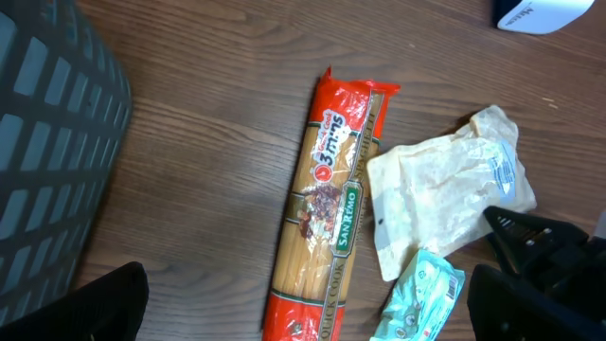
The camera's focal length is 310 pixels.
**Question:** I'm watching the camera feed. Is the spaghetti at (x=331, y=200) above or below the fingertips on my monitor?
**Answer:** Above.

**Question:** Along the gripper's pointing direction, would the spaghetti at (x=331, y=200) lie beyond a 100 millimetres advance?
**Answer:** Yes.

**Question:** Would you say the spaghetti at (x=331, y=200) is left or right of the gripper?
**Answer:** right

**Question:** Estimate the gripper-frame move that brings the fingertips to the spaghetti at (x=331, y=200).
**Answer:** Right by 29 millimetres / down by 96 millimetres / forward by 204 millimetres.

